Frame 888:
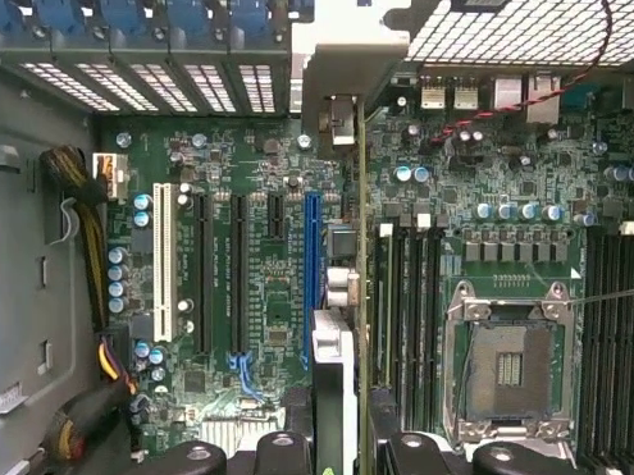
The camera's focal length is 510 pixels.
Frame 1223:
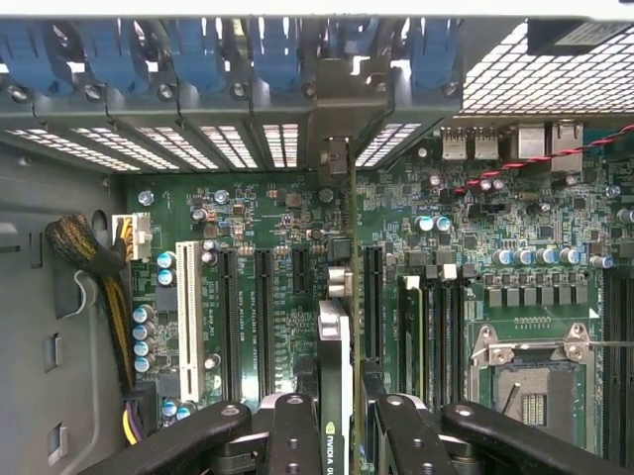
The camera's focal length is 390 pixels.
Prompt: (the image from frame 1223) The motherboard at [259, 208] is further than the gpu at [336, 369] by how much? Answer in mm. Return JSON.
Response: {"answer_mm": 68}

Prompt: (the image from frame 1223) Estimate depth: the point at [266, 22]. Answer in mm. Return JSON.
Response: {"answer_mm": 93}

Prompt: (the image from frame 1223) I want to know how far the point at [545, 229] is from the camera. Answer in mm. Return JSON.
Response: {"answer_mm": 228}

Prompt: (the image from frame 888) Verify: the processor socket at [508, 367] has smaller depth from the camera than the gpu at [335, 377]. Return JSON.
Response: {"answer": false}

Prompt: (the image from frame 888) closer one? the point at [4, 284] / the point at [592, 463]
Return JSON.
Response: {"answer": "point at [4, 284]"}

